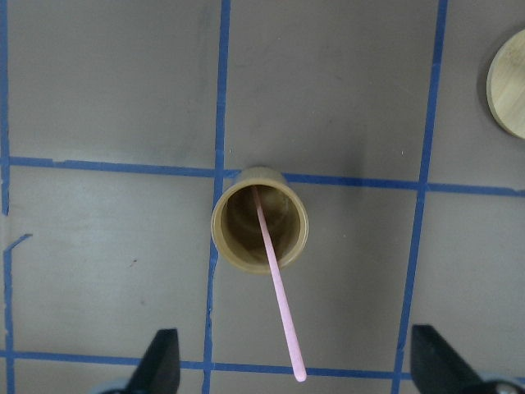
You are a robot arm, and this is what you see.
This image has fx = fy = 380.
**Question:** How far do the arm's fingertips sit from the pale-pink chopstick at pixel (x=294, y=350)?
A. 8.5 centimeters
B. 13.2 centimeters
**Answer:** A. 8.5 centimeters

